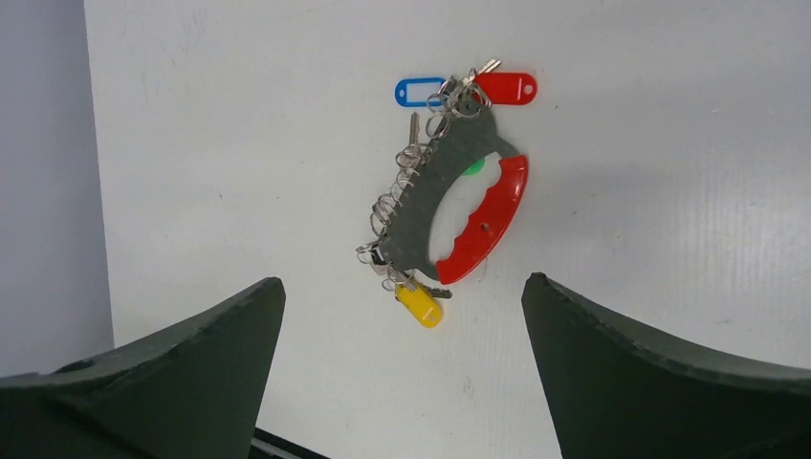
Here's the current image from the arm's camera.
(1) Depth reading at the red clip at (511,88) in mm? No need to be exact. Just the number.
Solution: 291
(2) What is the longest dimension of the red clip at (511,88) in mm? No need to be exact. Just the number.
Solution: 41
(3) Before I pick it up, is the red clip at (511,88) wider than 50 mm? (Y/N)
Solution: N
